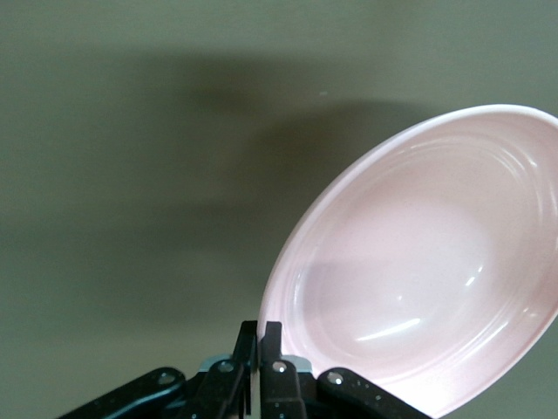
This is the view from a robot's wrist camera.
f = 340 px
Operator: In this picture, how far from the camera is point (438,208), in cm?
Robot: 18.1 centimeters
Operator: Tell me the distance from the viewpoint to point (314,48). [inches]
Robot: 8.4 inches
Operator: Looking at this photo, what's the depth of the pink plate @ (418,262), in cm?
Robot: 19.3 centimeters
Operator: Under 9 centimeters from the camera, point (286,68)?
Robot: no
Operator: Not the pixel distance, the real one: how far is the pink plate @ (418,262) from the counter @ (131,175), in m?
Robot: 0.198 meters
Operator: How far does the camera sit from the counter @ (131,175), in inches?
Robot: 9.4 inches
